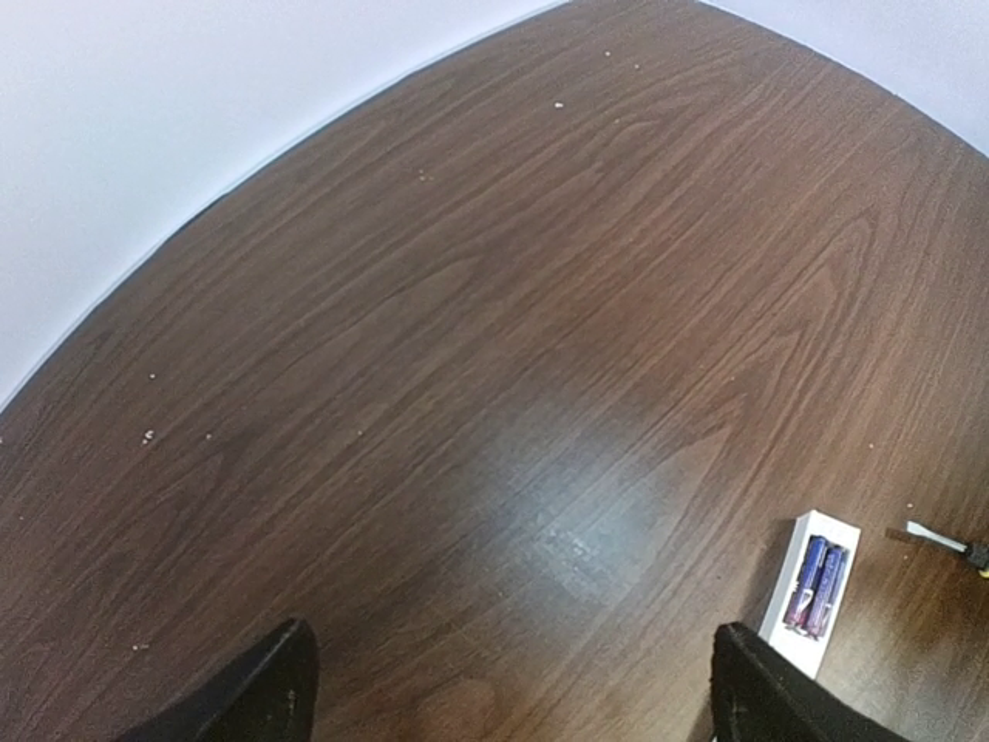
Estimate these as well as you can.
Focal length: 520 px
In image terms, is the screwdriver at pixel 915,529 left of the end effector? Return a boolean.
false
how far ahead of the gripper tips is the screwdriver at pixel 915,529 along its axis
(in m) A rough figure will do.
about 0.10 m
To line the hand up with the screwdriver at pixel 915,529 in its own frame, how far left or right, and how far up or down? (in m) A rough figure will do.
right 0.22 m, then down 0.07 m
